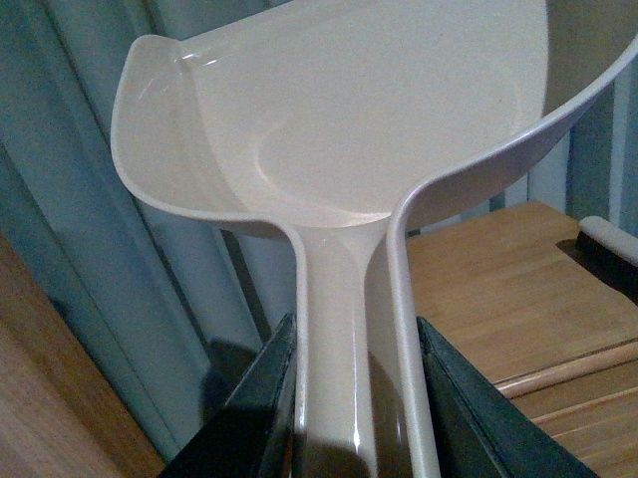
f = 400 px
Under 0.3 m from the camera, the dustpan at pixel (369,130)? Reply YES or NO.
YES

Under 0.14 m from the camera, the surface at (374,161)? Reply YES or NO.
NO

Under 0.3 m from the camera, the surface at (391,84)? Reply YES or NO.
YES

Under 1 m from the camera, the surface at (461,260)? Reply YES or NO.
YES

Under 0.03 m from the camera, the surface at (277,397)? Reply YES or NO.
NO

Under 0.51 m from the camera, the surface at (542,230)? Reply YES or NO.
NO

